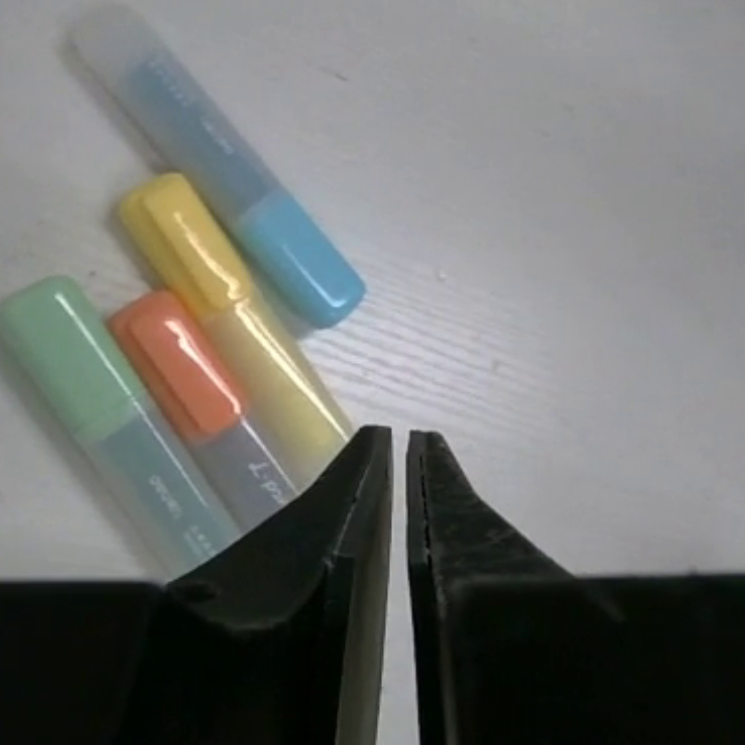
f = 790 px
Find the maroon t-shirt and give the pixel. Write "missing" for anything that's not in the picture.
missing
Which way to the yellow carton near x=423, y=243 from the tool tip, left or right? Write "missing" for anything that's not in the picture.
missing
